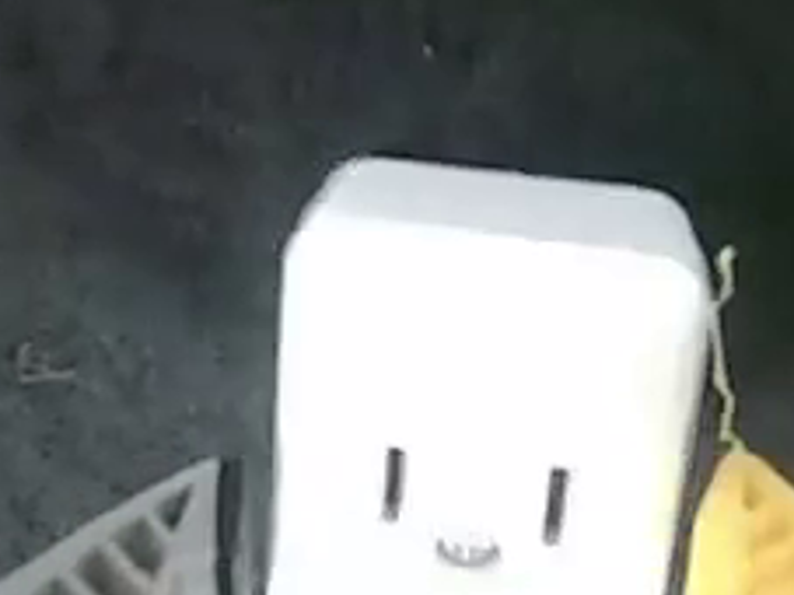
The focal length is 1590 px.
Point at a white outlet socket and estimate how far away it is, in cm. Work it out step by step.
Pixel: (491, 379)
Endpoints: (270, 497), (676, 543)
Size in the image = √((676 - 270)² + (543 - 497)²) = 409 px
Actual size ≈ 2.9 cm
Distance from the camera = focal length × actual size / size in the image = 1590 × 2.9 / 409 = 11.3 cm
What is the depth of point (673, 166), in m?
0.133
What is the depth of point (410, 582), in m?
0.115
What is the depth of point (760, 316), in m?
0.136
